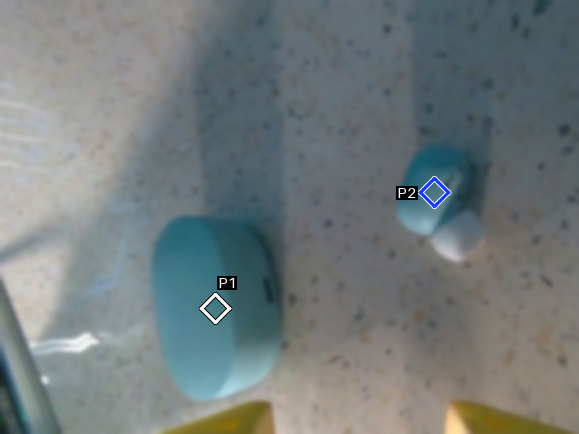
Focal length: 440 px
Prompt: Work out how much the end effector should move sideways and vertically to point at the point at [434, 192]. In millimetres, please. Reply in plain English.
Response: 17 millimetres right and 43 millimetres up, then it's aligned.

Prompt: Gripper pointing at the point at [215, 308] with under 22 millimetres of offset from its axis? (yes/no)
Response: No.

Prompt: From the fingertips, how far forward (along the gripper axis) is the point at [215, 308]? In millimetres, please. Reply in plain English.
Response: Still 40 millimetres.

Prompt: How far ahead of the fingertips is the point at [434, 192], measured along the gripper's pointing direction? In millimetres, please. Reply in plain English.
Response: 27 millimetres.

